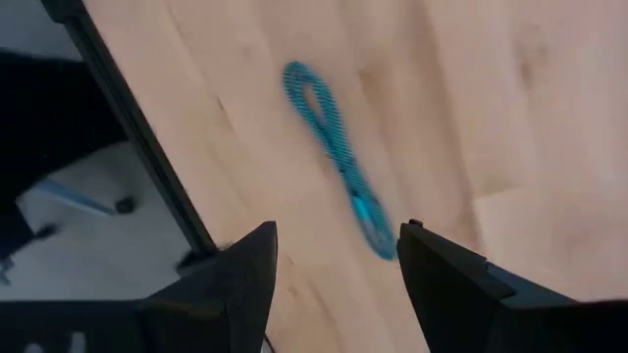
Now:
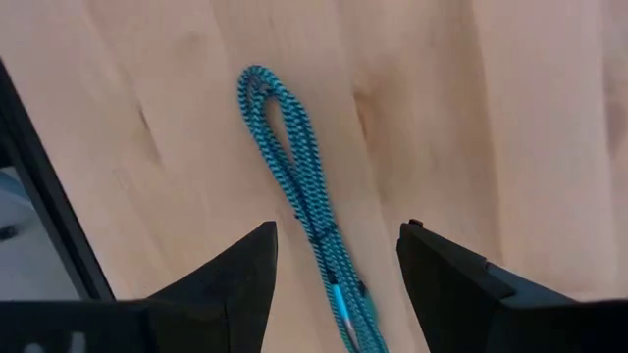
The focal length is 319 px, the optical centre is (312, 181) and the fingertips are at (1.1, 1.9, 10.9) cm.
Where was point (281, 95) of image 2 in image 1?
[312, 79]
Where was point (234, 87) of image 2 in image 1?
[279, 77]
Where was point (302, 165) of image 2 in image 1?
[330, 122]
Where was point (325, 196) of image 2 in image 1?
[346, 141]
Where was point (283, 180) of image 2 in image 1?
[319, 133]
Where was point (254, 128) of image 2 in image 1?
[297, 102]
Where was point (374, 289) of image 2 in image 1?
[383, 200]
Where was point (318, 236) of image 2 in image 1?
[344, 168]
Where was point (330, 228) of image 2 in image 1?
[351, 162]
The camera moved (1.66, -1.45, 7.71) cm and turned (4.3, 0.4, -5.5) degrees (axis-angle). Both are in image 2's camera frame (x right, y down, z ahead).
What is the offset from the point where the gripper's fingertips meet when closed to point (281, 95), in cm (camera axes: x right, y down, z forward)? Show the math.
In image 1: (312, 79)
Lens distortion: small
Corrected for the turn = (312, 79) rotated by (-4.3, -0.4, 5.5) degrees = (318, 105)
Parallax in x = 318 - 281 = 37 px
Pixels from centre = 318 - 312 = 6 px
Depth = (focal length * move right - pixels from centre * move ahead) / parallax = (319 * 1.66 - 6 * 7.71) / 37 = (529.54 - 46.26) / 37 = 483.28 / 37 = 13.1 cm
Right of the camera = (x - centre x) * depth / focal length = (281 - 312) * 13.1 / 319 = -1.3 cm
Down from the camera = (y - centre y) * depth / focal length = (95 - 181) * 13.1 / 319 = -3.5 cm
From the fingertips = (right, down, depth) - fingertips = (-1.3, -3.5, 13.1) - (1.1, 1.9, 10.9) = (-2.4, -5.4, 2.2) cm
If I closed now, would that point be between the fingertips? no
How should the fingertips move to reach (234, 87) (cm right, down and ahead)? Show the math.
In image 1: (279, 77)
Lens distortion: small
Corrected for the turn = (279, 77) rotated by (-4.3, -0.4, 5.5) degrees = (286, 100)
Parallax in x = 286 - 234 = 52 px
Pixels from centre = 286 - 312 = -26 px
Depth = (focal length * move right - pixels from centre * move ahead) / parallax = (319 * 1.66 - (-26) * 7.71) / 52 = (529.54 - (-200.46)) / 52 = 730 / 52 = 14.0 cm
Right of the camera = (x - centre x) * depth / focal length = (234 - 312) * 14.0 / 319 = -3.4 cm
Down from the camera = (y - centre y) * depth / focal length = (87 - 181) * 14.0 / 319 = -4.1 cm
From the fingertips = (right, down, depth) - fingertips = (-3.4, -4.1, 14.0) - (1.1, 1.9, 10.9) = (-4.5, -6.0, 3.1) cm
If I closed now, would that point be between the fingertips? no
